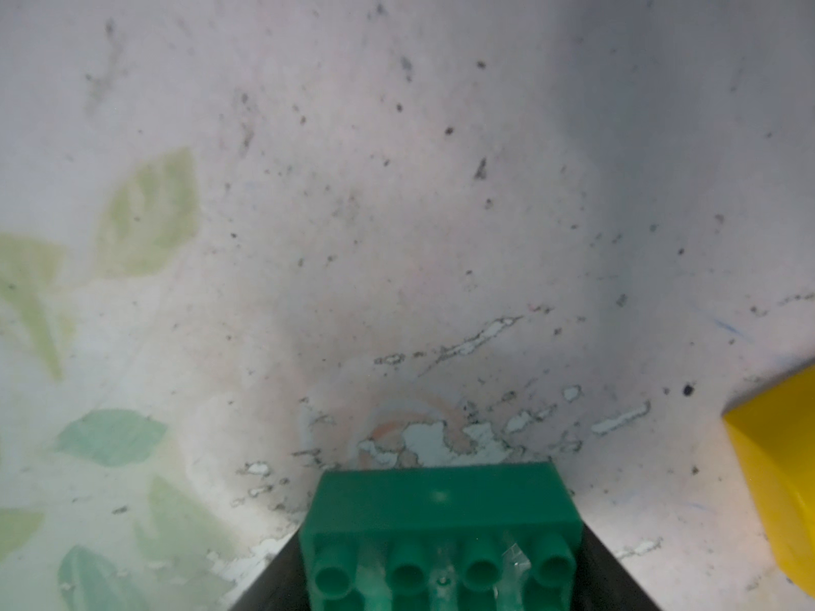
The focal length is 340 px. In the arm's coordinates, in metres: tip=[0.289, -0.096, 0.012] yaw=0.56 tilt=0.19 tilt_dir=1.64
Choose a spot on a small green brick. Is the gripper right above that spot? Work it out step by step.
Small green brick: pixel (461, 537)
Spot straight below the gripper: (442, 521)
Offset right in the picture ≈ 0.002 m
Offset up in the picture ≈ 0.013 m, after correcting for the viewing angle (in raw pixels, the point is below the landing spot)
Picture right, in the arm's axes = (cos(yaw), sin(yaw)) = (cos(0.56), sin(0.56)) = (0.847, 0.531)
Picture up, in the arm's axes = (-sin(yaw), cos(yaw)) = (-0.531, 0.847)
Move = offset right × picture right + offset up × picture up = 0.002 × (0.847, 0.531) + 0.013 × (-0.531, 0.847) = (-0.005, 0.012) m
Goal = tip + move = (0.289, -0.096) + (-0.005, 0.012) = (0.284, -0.084) m
Length of the move = √((-0.005)² + 0.012²) = 0.013 m
Lined up (within 0.02 m)? 0.013 < 0.02, so yes
